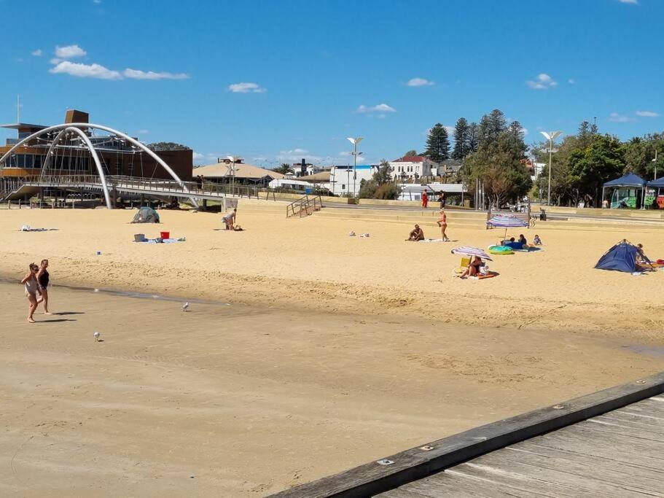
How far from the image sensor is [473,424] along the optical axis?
24.0 ft

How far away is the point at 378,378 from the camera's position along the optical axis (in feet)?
31.8

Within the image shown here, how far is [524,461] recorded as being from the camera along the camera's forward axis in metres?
4.00

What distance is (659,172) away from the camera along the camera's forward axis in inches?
2506

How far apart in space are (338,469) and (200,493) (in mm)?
1255

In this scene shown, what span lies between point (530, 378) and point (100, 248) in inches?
875

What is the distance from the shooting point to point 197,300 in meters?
17.8

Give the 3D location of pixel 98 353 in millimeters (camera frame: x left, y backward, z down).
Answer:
(3964, -10977, 1784)

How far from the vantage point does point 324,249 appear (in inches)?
1068

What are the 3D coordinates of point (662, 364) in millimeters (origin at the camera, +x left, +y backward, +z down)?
(-5703, -11156, 1989)

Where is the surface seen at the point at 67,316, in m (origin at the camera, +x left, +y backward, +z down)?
(6.00, -14.64, 1.54)

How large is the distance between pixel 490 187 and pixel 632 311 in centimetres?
5020

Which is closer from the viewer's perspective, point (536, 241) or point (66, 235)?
point (536, 241)

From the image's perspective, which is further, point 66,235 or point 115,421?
point 66,235

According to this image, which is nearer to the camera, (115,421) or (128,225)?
(115,421)

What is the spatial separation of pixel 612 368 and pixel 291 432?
6.32 meters

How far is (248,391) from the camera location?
8.78m

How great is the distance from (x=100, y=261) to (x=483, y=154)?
58301 millimetres

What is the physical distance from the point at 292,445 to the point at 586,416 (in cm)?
293

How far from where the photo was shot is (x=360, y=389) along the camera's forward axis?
9.03 meters

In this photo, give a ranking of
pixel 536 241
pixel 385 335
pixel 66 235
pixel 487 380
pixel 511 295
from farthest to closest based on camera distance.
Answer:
pixel 66 235, pixel 536 241, pixel 511 295, pixel 385 335, pixel 487 380

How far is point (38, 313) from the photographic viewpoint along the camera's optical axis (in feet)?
48.9

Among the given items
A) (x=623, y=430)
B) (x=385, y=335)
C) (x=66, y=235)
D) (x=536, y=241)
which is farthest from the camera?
(x=66, y=235)
